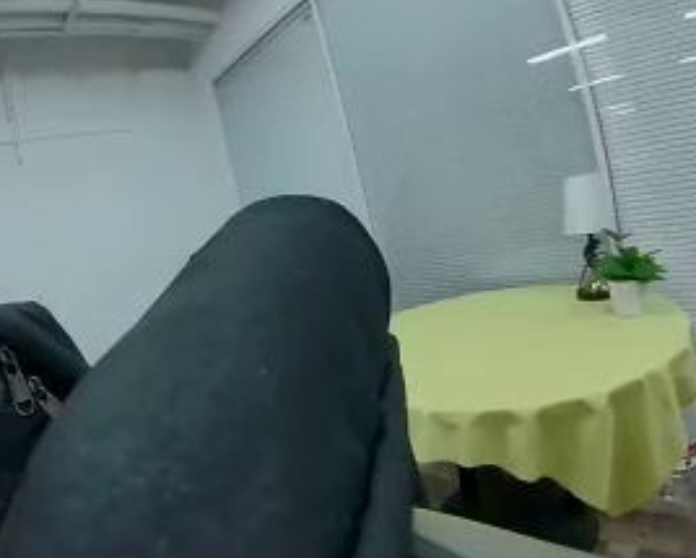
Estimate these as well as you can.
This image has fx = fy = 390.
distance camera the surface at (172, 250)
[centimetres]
252.3 cm
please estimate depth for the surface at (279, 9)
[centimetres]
203.3 cm
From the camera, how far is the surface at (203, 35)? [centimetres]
249.5 cm
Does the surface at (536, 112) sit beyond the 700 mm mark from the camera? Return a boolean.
true
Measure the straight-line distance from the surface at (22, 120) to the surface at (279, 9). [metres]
1.747 m
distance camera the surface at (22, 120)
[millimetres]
1920 mm
